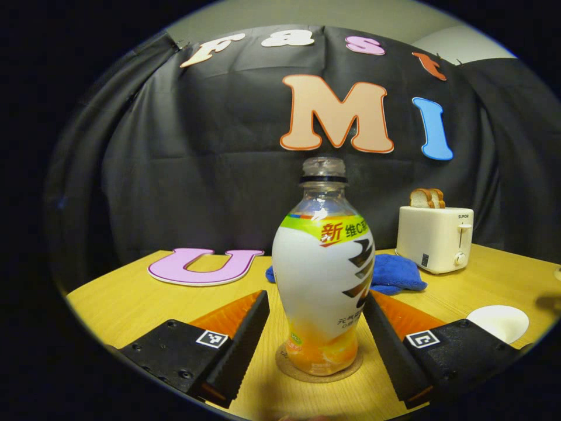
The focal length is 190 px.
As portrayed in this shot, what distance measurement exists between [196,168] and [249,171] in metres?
0.203

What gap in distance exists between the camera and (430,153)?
0.493 m

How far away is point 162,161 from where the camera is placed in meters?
0.595

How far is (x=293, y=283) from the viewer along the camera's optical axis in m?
0.091

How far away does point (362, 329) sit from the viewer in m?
0.198

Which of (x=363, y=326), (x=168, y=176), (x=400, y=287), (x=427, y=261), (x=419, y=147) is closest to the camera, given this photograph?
(x=363, y=326)

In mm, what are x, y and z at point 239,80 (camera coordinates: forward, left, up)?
(532, 190, 547)

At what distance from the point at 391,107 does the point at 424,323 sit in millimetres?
729

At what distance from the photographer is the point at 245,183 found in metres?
0.593

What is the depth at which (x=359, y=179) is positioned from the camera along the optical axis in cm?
55.3

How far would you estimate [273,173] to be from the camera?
57.7 cm

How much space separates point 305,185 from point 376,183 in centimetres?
54.6

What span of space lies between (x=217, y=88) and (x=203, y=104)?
88mm

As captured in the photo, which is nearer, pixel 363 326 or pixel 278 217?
pixel 363 326

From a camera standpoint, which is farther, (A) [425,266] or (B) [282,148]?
(B) [282,148]

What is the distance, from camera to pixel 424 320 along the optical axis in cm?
7.0

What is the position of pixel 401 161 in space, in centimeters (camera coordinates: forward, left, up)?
(52.3, -40.7, 20.0)

